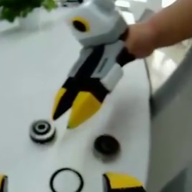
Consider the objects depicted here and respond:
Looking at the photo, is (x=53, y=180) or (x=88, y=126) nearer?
(x=53, y=180)

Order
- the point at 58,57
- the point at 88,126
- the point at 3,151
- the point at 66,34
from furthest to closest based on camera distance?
1. the point at 66,34
2. the point at 58,57
3. the point at 88,126
4. the point at 3,151

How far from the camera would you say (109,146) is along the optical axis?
8.46 inches

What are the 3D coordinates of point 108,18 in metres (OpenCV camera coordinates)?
(0.022, -0.102, 0.182)

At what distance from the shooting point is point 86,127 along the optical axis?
26.2cm

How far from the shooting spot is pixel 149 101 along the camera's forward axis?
34.6 centimetres

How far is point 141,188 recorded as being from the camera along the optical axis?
8.2cm

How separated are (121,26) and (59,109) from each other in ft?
0.487

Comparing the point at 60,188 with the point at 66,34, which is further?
the point at 66,34

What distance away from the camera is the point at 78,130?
25.4 cm

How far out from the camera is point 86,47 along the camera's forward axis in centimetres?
24.4

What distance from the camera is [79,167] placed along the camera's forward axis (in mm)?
203

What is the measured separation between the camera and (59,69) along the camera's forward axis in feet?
1.331

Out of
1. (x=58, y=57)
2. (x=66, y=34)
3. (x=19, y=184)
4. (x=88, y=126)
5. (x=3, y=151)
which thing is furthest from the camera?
(x=66, y=34)

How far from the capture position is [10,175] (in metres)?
0.169

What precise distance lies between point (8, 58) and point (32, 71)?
0.502 ft

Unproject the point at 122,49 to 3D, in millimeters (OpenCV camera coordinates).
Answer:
(37, -61, 196)

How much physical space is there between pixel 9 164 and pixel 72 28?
22.7cm

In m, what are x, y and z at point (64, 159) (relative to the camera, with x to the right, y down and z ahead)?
(-0.044, 0.095, 0.208)

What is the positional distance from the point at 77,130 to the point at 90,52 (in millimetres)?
132

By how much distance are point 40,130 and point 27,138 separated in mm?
32

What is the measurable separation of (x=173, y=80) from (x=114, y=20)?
0.195 m

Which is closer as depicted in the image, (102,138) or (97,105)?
(97,105)
